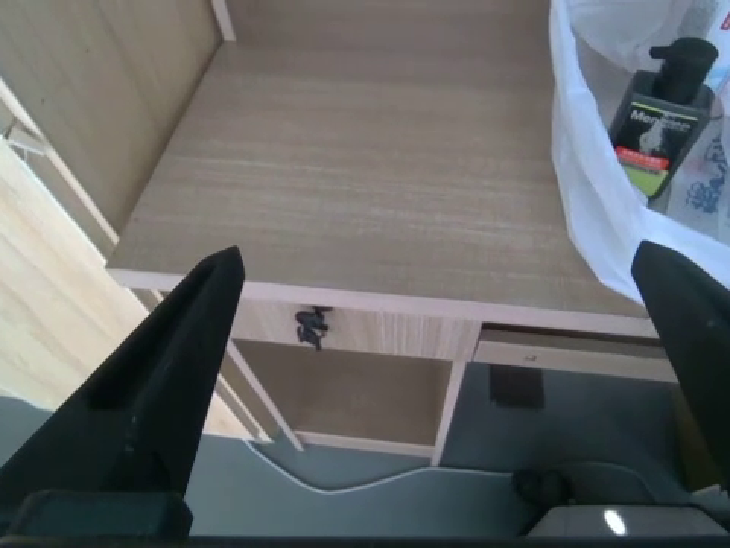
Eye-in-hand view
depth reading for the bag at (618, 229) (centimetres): 35
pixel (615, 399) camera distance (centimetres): 108
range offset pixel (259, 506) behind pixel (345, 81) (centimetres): 44
